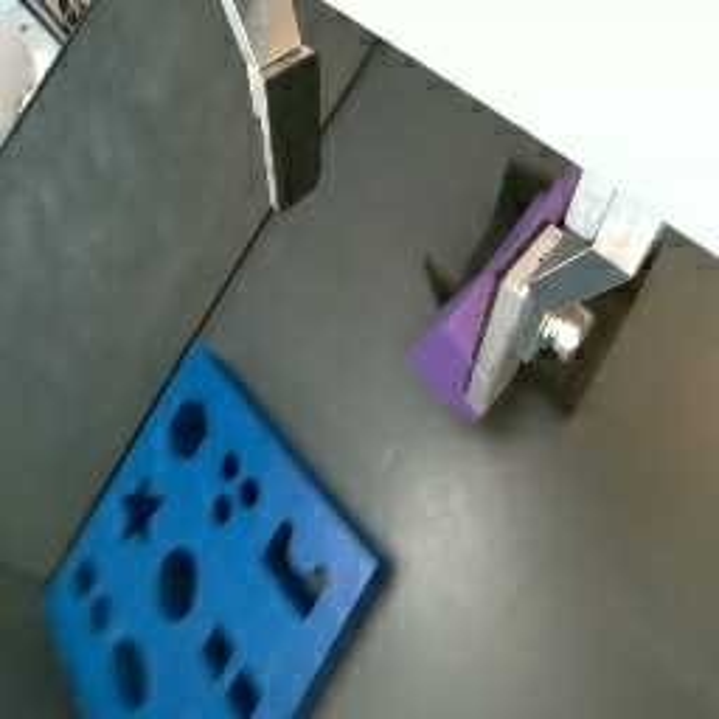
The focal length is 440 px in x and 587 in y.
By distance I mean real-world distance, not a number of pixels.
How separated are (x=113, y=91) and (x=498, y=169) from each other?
1.191 ft

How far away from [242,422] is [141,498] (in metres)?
0.122

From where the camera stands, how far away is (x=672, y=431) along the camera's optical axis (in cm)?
30.2

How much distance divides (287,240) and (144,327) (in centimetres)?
16.3

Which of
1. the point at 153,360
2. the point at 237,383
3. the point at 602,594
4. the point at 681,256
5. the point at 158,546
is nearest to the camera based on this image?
the point at 602,594

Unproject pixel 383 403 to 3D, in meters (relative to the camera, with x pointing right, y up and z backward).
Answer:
(0.028, -0.026, -0.383)

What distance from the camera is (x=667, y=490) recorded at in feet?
0.968

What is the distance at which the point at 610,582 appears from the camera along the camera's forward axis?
0.966ft

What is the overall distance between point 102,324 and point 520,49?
0.465 meters

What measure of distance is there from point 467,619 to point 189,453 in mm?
262

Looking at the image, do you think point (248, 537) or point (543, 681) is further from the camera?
point (248, 537)

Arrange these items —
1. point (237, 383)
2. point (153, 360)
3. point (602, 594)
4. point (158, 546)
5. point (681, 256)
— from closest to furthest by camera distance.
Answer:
point (602, 594) < point (681, 256) < point (158, 546) < point (237, 383) < point (153, 360)

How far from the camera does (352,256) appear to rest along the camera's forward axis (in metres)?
0.429

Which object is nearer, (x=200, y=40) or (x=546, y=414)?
(x=546, y=414)

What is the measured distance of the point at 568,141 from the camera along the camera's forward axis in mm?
71

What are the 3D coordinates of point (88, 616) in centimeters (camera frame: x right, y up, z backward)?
(-22.9, -16.7, -38.0)

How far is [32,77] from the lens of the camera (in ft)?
1.979

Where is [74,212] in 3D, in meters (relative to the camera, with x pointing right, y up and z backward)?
(-0.266, 0.108, -0.419)

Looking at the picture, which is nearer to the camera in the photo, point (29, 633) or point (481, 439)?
point (481, 439)

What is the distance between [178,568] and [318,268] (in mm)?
245

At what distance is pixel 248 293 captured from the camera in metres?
0.465

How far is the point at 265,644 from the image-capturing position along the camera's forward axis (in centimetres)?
31.8

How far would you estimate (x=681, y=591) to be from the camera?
280 millimetres
